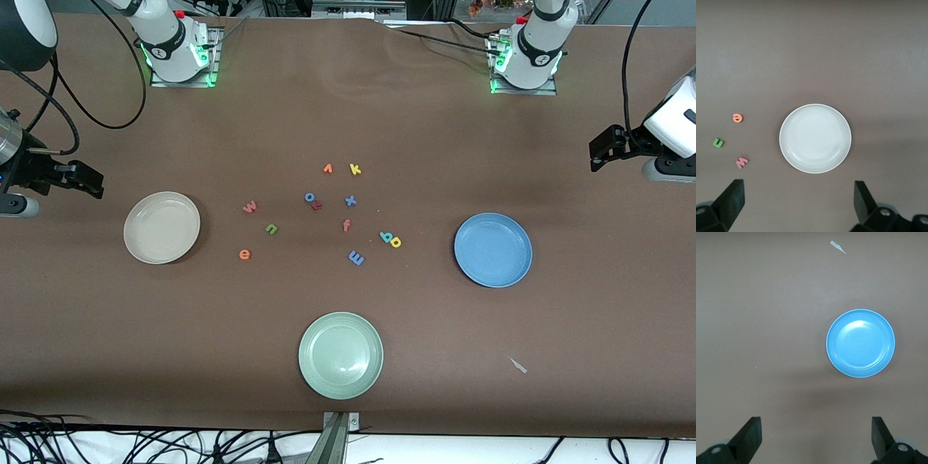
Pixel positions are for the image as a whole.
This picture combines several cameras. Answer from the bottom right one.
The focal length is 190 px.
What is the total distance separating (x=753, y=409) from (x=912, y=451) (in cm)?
58.2

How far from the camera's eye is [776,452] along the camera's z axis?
0.616 meters

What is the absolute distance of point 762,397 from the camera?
1.969 feet

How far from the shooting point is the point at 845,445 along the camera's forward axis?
588 millimetres

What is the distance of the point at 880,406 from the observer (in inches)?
22.12

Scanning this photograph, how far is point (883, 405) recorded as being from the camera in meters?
0.560

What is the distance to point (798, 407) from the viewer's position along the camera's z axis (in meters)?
0.591

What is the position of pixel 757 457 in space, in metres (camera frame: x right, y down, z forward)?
(-0.178, 0.358, 0.625)

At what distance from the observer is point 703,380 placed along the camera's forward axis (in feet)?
2.017

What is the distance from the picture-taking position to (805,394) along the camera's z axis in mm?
584

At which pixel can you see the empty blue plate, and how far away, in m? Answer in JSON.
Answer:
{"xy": [861, 342], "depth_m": 0.542}

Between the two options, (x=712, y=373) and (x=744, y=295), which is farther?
(x=712, y=373)

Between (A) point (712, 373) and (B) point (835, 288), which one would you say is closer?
(B) point (835, 288)

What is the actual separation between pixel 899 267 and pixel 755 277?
41.9 cm

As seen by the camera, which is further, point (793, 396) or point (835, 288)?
point (793, 396)

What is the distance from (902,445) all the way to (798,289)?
514mm

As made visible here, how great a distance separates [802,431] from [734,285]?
49.3 cm

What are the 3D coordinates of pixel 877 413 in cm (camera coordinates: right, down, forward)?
(20.4, 20.3, 56.5)
